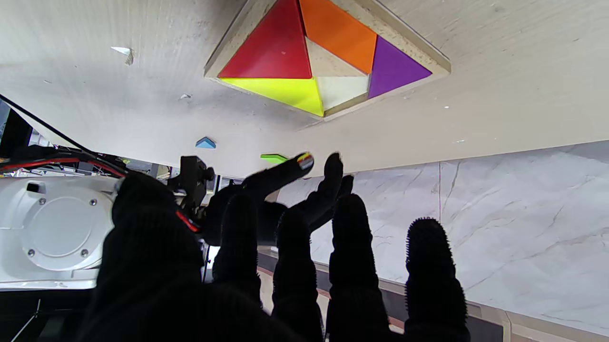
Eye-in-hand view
> How far does the camera sit from the spot at column 102, row 112? Roughly is fine. Say it as you would aloud.
Seventeen inches
> For this image, determine the depth of the spot at column 239, row 117. Roughly is fine. Say it as you would aloud.
Fifteen inches
> Tell which is farther away: the spot at column 575, row 26 or the spot at column 462, row 215.
The spot at column 462, row 215
> Would you say the spot at column 458, row 125 lies more than 31 inches from where the camera is?
No
> camera to the spot at column 374, row 220 distance pls
Roughly is fine. Say it as you would aloud.
Twenty-seven inches
> Give me the depth of the spot at column 86, row 14. Roughly is fine. Say it as you would aloud.
Eight inches
